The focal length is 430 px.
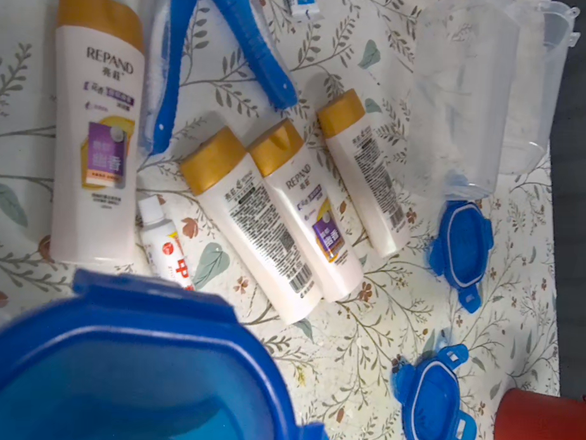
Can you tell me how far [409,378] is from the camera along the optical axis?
374 mm

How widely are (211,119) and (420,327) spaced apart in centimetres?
26.3

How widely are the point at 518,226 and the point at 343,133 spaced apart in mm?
342

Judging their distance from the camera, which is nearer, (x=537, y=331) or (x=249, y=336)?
(x=249, y=336)

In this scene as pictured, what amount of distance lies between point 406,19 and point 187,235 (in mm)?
292

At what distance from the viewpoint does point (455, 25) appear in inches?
14.55

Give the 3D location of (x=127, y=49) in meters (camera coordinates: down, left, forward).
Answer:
(-0.076, 0.081, 0.209)

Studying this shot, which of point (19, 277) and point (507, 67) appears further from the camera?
point (507, 67)

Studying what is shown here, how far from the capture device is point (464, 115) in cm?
36.2

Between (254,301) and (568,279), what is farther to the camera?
(568,279)

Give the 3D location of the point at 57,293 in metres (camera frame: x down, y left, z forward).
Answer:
(0.034, 0.115, 0.195)

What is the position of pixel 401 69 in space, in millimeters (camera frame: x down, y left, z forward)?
(-122, -93, 407)

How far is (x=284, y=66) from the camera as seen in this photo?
1.006ft

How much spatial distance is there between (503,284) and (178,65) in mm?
438

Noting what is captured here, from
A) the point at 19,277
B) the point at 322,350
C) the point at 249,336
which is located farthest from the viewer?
the point at 322,350

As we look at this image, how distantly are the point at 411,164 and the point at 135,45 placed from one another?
0.839 ft

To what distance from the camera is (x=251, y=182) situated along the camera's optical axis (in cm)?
25.2

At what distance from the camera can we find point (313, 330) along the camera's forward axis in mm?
307

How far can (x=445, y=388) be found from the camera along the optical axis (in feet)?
1.356

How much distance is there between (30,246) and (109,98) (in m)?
0.075

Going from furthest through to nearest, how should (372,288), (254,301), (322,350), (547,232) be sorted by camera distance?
1. (547,232)
2. (372,288)
3. (322,350)
4. (254,301)

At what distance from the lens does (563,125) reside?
67.6 centimetres

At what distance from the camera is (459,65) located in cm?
36.8
